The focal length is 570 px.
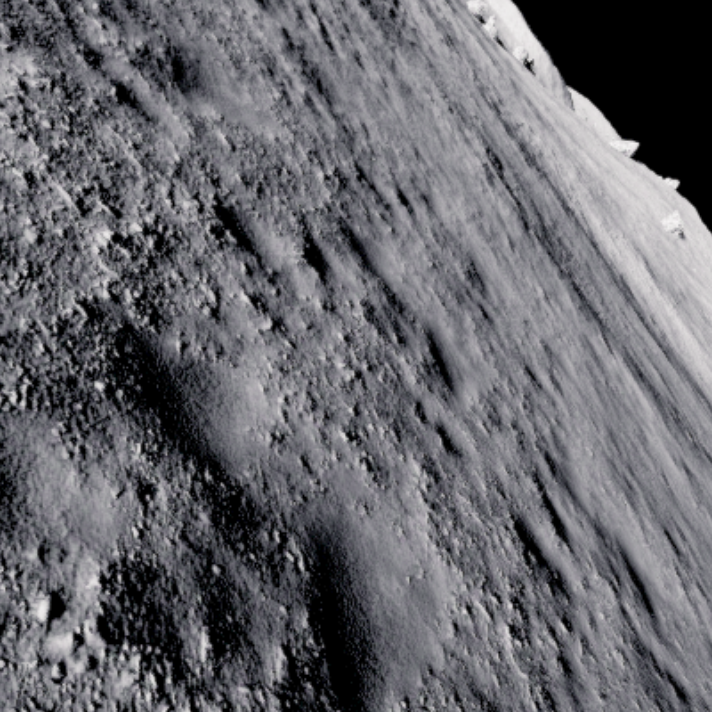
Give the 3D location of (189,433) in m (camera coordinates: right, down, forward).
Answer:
(-0.92, 0.45, 3.36)

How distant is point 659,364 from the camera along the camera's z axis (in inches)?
952

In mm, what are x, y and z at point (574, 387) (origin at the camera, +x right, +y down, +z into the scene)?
(4322, 627, 10752)

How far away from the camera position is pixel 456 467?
5435 mm

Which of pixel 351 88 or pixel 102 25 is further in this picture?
pixel 351 88

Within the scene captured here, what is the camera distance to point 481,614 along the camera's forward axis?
4234 millimetres

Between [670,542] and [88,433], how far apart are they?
393 inches

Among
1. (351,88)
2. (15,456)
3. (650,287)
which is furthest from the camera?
(650,287)

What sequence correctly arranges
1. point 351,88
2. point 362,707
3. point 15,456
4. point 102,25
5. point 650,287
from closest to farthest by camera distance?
point 15,456, point 362,707, point 102,25, point 351,88, point 650,287

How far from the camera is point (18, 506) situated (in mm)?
2434

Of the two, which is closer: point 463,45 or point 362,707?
point 362,707

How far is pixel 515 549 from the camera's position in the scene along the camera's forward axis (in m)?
5.27

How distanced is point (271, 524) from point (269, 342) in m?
1.60

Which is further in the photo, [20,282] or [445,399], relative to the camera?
[445,399]

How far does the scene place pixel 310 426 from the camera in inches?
166

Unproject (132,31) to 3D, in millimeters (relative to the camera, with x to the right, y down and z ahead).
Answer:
(-2111, -3123, 6142)

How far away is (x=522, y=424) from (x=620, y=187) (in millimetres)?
71973

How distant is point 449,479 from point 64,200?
364 centimetres

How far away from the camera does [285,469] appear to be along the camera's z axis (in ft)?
12.3

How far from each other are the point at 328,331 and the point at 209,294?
4.07 ft

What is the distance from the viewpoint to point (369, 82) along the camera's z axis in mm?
12851

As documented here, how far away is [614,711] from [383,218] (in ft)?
21.8

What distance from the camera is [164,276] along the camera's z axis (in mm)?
4122
